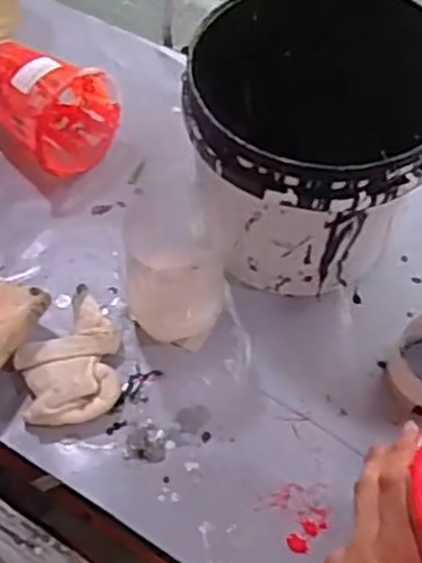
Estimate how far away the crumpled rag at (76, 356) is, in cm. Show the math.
Edge pixels: (80, 286), (80, 423)
Physical size ≈ 12.4 cm
Size in the image = 423 - 286 = 137 px
Focal length ≈ 750 px
Distance from the camera = focal length * physical size / size in the image = 750 * 12.4 / 137 = 67.9 cm
